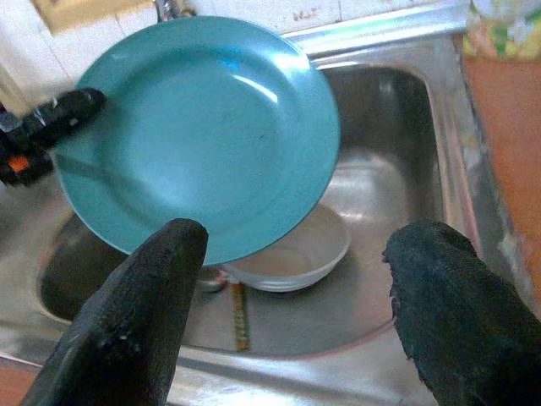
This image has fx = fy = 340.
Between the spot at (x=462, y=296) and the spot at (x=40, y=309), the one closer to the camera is the spot at (x=462, y=296).
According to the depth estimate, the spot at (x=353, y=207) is 44.3 cm from the camera.
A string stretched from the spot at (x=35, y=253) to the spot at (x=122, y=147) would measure 13.5 cm.
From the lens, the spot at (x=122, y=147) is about 29.0 cm away.
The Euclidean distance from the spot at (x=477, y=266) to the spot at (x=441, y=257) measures 0.7 cm.
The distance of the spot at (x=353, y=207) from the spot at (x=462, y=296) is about 38.3 cm.
